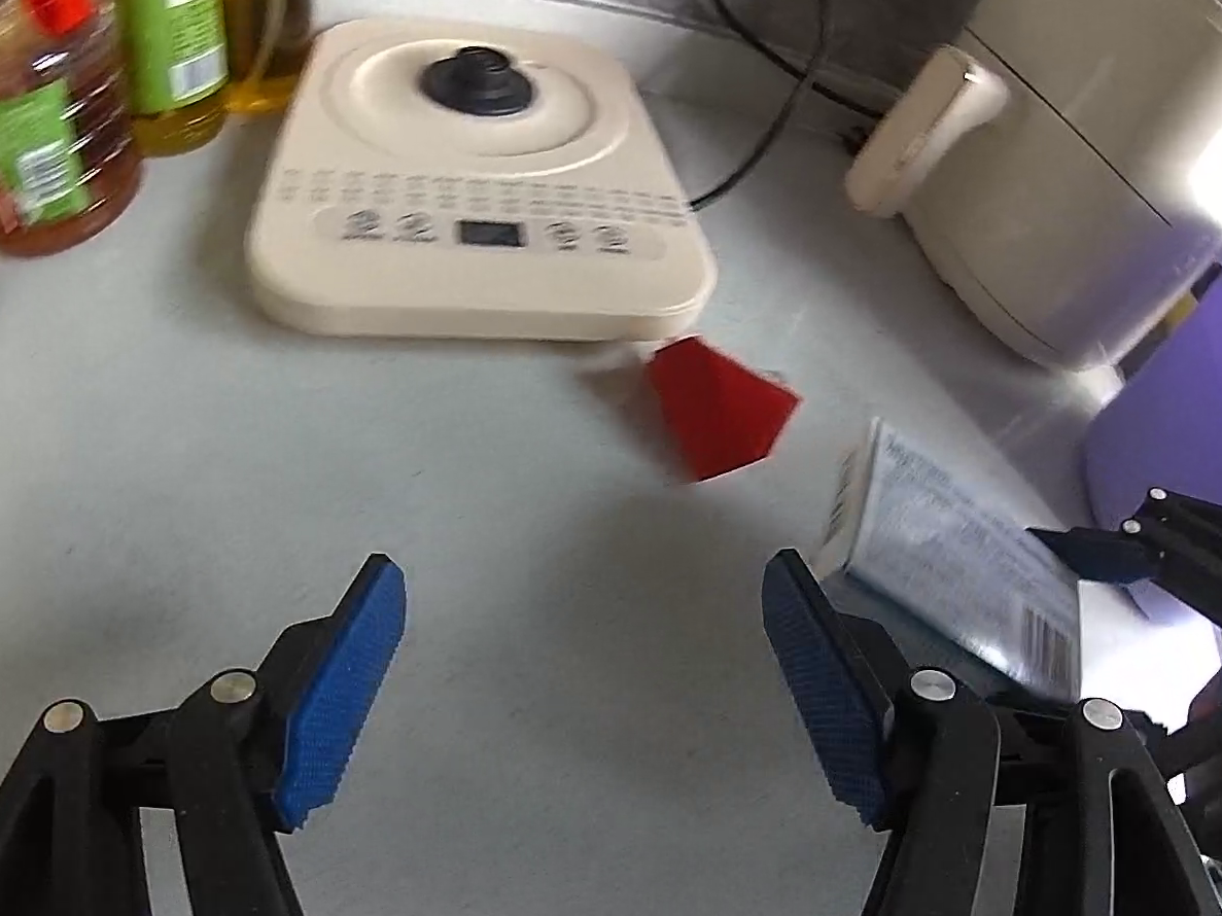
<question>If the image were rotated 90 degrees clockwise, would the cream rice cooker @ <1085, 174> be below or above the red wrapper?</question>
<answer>below</answer>
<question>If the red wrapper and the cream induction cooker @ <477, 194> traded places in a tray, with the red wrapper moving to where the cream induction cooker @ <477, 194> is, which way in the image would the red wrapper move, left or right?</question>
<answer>left</answer>
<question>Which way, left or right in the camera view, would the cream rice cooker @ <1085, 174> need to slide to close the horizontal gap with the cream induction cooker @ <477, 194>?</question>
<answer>left</answer>
